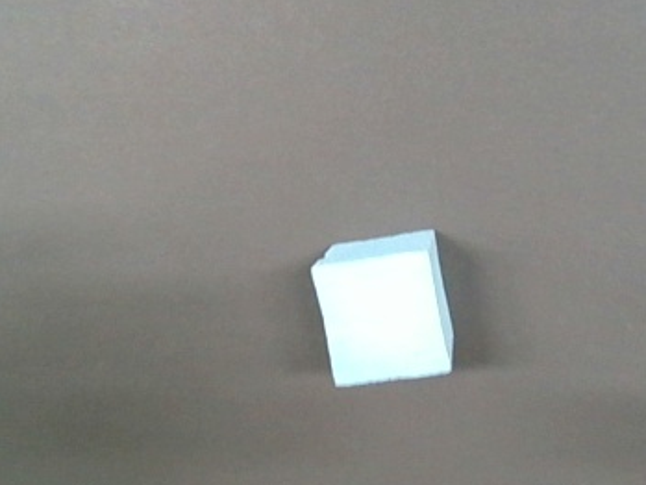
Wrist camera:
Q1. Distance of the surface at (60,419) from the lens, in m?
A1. approximately 0.452 meters

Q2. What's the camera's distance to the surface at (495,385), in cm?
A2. approximately 40.2 centimeters

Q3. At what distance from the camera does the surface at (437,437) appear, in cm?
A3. approximately 41.4 centimeters

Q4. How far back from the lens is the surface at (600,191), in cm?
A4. approximately 37.1 centimeters

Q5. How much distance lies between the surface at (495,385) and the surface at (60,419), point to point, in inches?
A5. approximately 10.6 inches

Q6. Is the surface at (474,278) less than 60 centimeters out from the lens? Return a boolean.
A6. true

